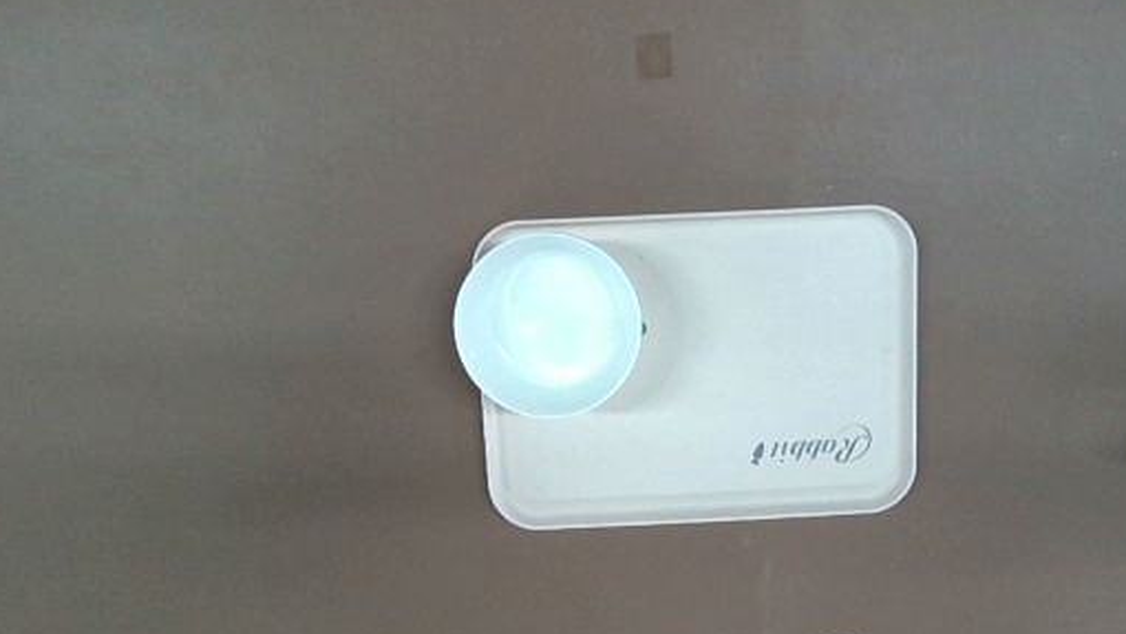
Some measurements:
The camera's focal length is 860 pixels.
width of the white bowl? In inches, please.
Side to side, the width of the white bowl is about 4.7in.
